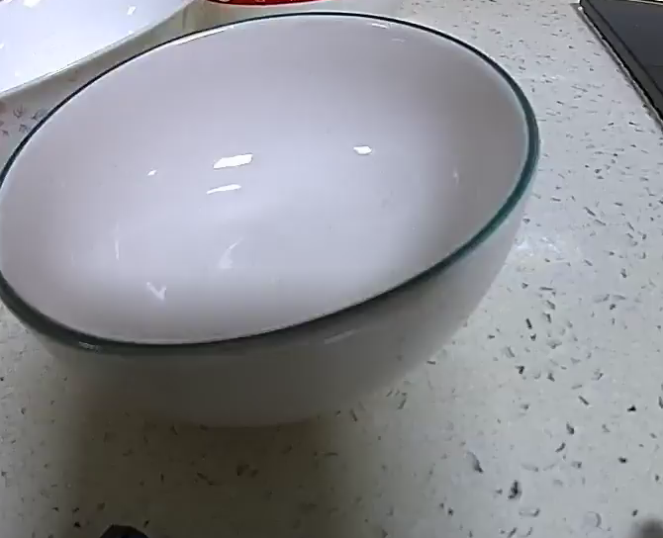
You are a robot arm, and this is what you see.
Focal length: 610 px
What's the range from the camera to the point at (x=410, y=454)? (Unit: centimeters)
Roughly 11.8 cm
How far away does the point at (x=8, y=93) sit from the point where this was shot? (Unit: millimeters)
Roughly 130 mm
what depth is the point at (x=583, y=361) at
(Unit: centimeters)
Roughly 12.8 cm
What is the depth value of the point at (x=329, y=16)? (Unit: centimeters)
Roughly 13.6 cm
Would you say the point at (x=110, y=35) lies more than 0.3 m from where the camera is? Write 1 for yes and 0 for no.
0
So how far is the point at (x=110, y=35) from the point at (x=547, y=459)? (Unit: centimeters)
Roughly 20.2 cm
